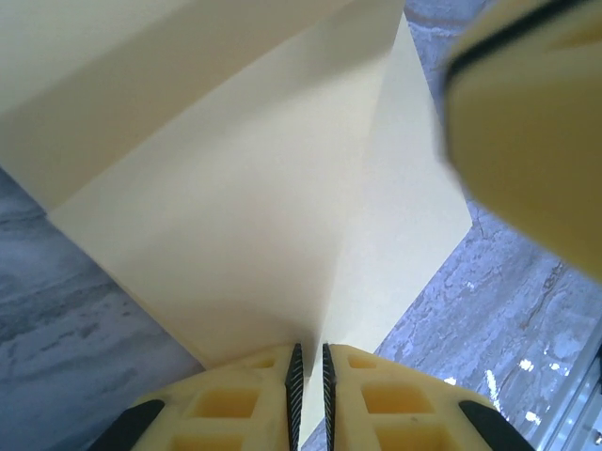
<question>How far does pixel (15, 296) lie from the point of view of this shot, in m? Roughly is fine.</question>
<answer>0.06 metres</answer>
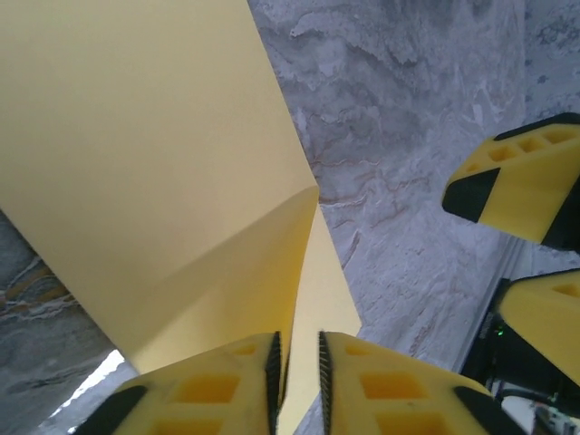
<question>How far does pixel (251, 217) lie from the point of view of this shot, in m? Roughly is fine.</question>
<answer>0.13 metres</answer>
